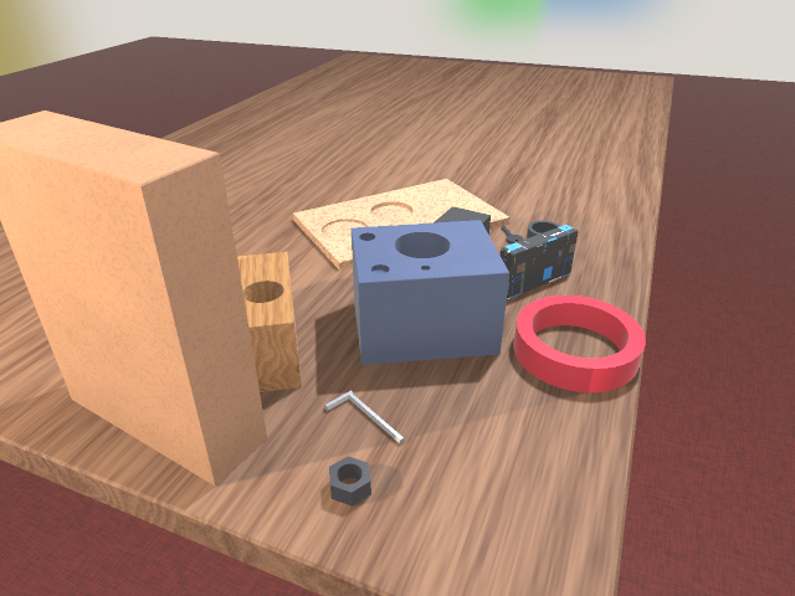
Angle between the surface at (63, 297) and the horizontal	90 degrees
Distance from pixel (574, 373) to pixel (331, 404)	185 mm
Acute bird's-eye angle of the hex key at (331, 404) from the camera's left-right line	49 degrees
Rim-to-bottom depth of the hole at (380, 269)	4 mm
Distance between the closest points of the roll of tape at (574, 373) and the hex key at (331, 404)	126 mm
